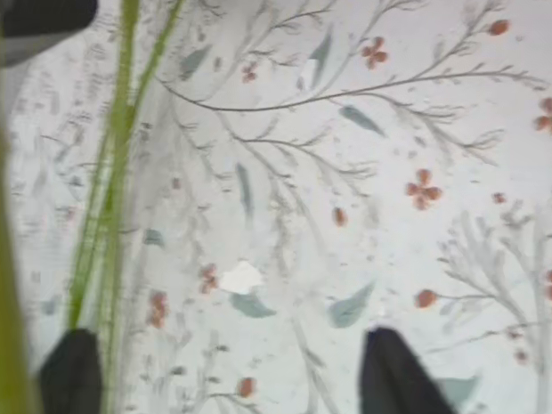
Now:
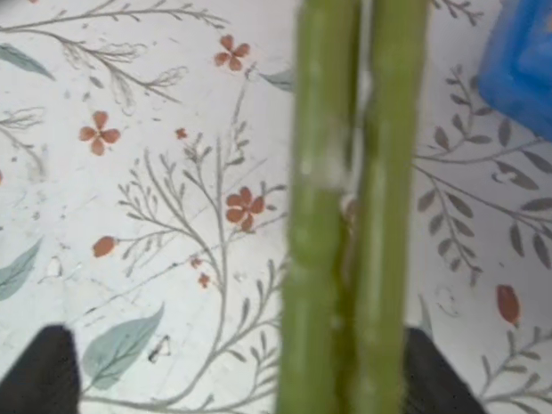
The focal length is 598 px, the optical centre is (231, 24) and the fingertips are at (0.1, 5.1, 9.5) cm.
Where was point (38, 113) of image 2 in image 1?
[373, 167]
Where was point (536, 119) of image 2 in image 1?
out of view
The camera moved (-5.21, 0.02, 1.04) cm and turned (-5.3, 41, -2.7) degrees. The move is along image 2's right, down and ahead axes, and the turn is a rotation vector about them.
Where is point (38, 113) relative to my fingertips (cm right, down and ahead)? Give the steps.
Match in image 1: (373, 167)
Lens distortion: small
Without the rotation = (373, 167) rotated by (5.3, -41, 2.7) degrees = (-87, 115)
Shift in x = -87 − 38 = -125 px
Pixels from centre = -87 − 231 = -318 px
Depth = (focal length × move right − pixels from centre × move ahead) ÷ shift = (598 × (-5.21) − (-318) × 1.04) ÷ (-125) = (-3115.58 − (-330.72)) ÷ (-125) = -2784.86 ÷ (-125) = 22.3 cm
Right of the camera ≈ -7.2 cm
Down from the camera ≈ 3.1 cm
Offset = (right, down, depth) − fingertips = (-7.2, 3.1, 22.3) − (0.1, 5.1, 9.5) = (-7.3, -2.0, 12.8) cm
Between the fingers? no
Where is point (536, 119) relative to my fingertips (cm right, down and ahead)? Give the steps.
Match in image 1: out of view, so can't triangulate
Estimated depth ≈ 17.9 cm
Right of the camera = (x − centre x) × depth ÷ focal length = (536 − 231) × 17.9 ÷ 598 = 9.1 cm
Down from the camera = (y − centre y) × depth ÷ focal length = (119 − 24) × 17.9 ÷ 598 = 2.8 cm
Offset = (right, down, depth) − fingertips = (9.1, 2.8, 17.9) − (0.1, 5.1, 9.5) = (9.0, -2.3, 8.4) cm
Between the fingers? no
